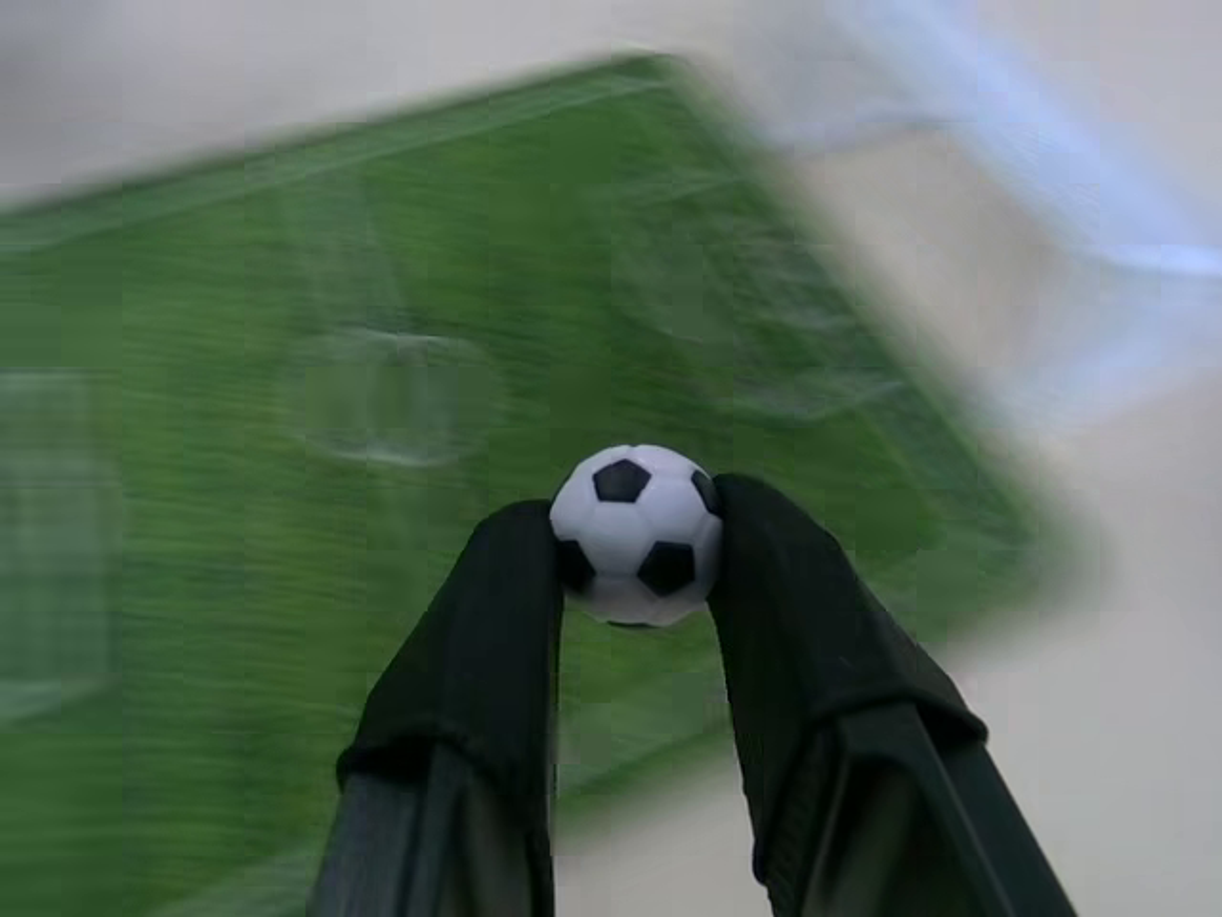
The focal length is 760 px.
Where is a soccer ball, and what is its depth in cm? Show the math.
Position in the image: (638, 535)
Endpoints: (635, 446), (635, 625)
Span in the image = 625 - 446 = 179 px
Physical span ~ 2.2 cm
Depth = focal length * physical span / span in the image = 760 * 2.2 / 179 = 9.3 cm
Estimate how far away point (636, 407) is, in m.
0.179
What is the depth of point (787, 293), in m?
0.194
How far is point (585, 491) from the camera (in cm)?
9.1
